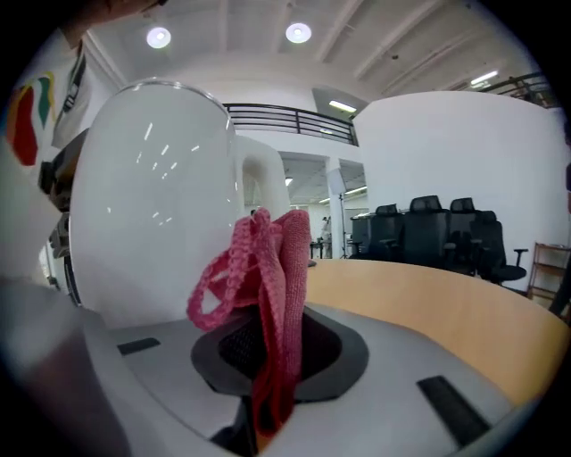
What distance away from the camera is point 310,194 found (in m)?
4.805

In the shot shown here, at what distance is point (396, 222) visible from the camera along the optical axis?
1497 millimetres

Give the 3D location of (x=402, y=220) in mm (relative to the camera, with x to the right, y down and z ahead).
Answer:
(1520, -177, 1397)

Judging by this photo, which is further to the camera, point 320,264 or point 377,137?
point 377,137

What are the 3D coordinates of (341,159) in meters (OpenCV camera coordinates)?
(1.267, -1.642, 2.632)

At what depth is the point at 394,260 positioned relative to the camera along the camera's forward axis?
1261 millimetres

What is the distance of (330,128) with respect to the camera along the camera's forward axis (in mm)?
2720

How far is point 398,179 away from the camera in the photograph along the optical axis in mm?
2002

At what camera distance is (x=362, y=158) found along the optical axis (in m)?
2.704

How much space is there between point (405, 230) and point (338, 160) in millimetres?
2103

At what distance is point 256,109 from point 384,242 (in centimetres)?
332.5

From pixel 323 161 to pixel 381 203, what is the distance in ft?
5.150

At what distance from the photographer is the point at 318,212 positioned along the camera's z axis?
4.743 meters

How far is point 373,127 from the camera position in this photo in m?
2.190

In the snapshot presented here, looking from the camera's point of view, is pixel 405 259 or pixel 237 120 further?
pixel 237 120

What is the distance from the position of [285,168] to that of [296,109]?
155.1 cm

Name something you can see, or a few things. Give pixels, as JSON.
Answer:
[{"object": "tabletop", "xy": [428, 303]}, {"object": "kettle", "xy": [152, 196]}, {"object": "cloth", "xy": [267, 268]}]

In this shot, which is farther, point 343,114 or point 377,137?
point 343,114
